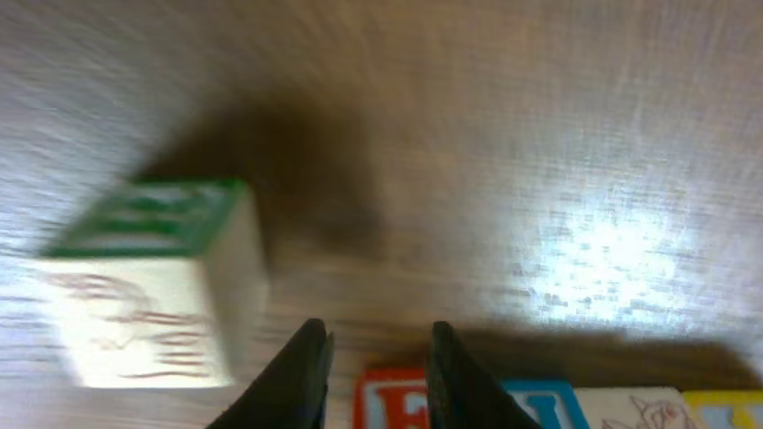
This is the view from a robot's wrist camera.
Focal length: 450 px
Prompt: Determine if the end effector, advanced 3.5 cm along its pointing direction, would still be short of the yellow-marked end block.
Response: no

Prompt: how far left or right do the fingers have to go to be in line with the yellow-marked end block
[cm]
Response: 9.7 cm to the right

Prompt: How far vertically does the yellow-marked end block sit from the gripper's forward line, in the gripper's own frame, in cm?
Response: 3.8 cm down

